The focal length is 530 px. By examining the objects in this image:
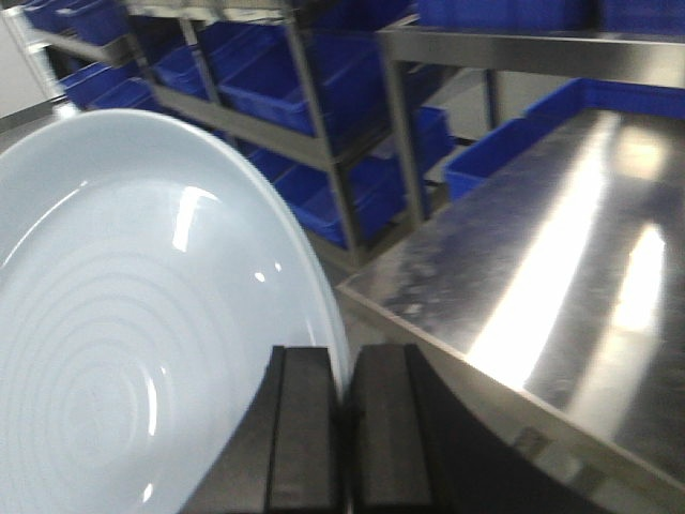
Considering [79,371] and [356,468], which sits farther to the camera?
[79,371]

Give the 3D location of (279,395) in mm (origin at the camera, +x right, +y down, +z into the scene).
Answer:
(-11, 28, 97)

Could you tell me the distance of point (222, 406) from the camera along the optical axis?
17.4 cm

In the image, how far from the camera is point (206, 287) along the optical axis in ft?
0.627

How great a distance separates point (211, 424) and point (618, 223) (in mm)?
519

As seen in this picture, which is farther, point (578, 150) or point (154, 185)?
point (578, 150)

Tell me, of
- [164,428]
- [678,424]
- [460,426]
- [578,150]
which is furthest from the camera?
[578,150]

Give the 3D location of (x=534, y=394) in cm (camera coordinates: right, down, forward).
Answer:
(14.8, 11.9, 41.0)

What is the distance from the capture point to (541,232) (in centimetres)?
57.5

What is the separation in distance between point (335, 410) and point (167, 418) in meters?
0.103

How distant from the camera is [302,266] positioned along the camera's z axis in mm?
150

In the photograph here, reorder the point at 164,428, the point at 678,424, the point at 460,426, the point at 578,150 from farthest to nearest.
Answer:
the point at 578,150 → the point at 678,424 → the point at 164,428 → the point at 460,426

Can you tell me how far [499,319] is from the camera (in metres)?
0.482

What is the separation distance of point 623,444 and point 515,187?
0.366 metres

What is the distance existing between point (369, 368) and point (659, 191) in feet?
1.999

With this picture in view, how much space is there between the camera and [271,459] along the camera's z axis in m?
0.081

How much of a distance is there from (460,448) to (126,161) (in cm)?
16.9

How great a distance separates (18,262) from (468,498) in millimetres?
202

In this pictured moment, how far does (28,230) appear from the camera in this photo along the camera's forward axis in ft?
0.664

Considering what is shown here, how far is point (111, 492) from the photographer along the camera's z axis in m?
0.181

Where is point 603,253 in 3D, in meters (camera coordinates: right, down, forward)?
(0.258, 0.013, 0.528)

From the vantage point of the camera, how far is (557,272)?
1.703 ft

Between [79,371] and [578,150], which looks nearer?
[79,371]
